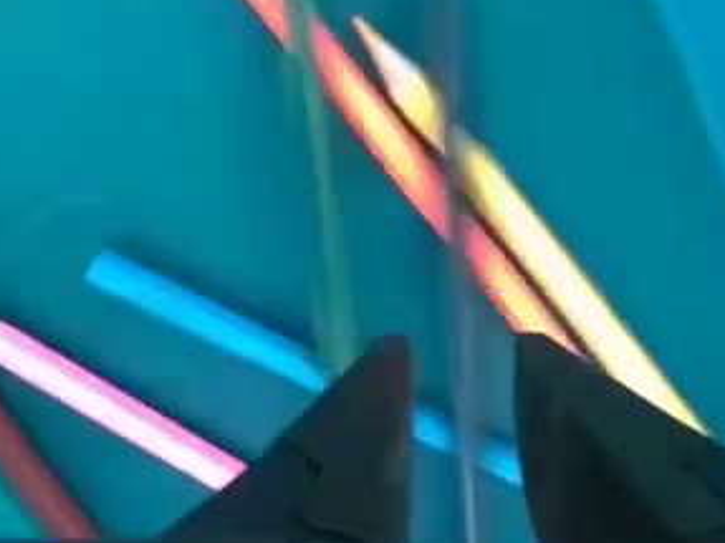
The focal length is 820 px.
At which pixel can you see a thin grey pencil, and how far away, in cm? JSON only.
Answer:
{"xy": [453, 226], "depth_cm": 15.4}

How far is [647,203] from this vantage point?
16.6 centimetres

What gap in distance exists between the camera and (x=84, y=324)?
15.5cm

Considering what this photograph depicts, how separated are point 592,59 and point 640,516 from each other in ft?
0.367

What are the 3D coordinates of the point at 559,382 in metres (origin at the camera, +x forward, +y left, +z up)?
(0.088, -0.021, -0.012)

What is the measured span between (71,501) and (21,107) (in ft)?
0.250

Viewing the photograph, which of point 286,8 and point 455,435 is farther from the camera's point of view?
point 455,435

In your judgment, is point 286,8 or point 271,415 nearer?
point 286,8

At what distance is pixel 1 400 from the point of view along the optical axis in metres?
0.157

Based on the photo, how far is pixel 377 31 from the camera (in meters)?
0.148

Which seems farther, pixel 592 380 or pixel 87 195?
pixel 87 195

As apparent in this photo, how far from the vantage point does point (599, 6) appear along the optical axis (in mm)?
154

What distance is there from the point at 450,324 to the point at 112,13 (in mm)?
85

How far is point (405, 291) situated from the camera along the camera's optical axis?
16.3 centimetres

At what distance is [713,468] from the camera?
6.8 centimetres

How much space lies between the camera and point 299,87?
14.8 cm

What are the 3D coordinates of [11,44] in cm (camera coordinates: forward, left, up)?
(14.1, 6.0, 3.9)

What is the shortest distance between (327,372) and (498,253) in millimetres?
41
